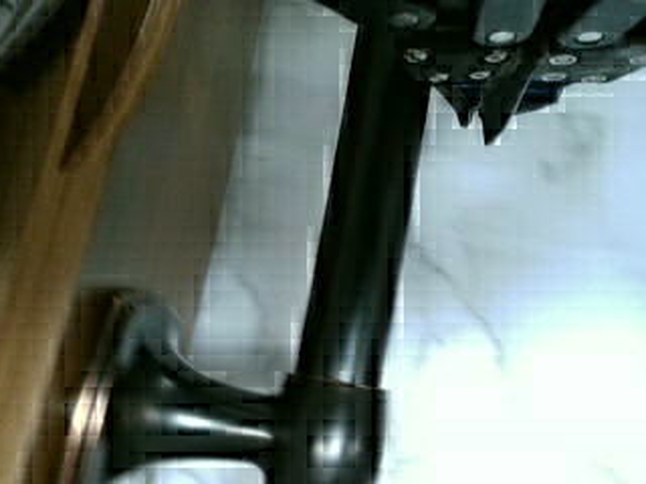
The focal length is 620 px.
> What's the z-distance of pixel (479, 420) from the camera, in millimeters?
226 millimeters
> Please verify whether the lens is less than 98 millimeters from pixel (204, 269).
no
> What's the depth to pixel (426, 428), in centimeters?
22.6 centimeters
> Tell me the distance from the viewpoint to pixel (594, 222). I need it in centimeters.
23.6 centimeters
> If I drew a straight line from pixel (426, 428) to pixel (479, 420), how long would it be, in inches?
0.8 inches
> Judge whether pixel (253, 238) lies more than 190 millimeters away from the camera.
yes
